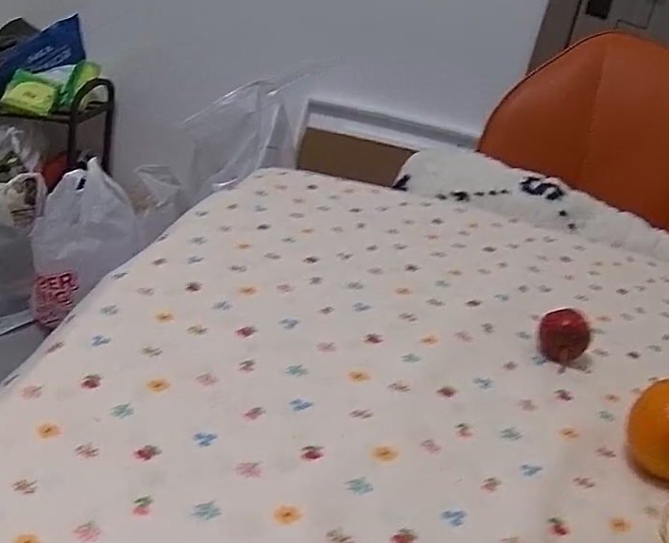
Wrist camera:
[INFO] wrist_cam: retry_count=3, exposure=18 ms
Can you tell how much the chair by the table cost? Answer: No, I can't tell the chair's price from a photo.
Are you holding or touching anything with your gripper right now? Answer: No gripper can be seen in this view, so I can't tell whether I'm holding or touching anything.
Are the camera and the white fluffy cloth at (574, 210) more than 170 centimeters apart? Yes or no? Answer: no
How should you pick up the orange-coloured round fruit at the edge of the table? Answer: I should close my grip gently around its sides, so it doesn't get squashed or roll off the table.
is the small red fruit at (564, 332) further away than 60 centimeters from cam
Yes or no? Answer: no
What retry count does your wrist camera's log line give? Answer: The log line gives a retry count of 3.
So how far away from us is the rack at (5, 107) in this picture? Round it. Answer: 157 centimeters
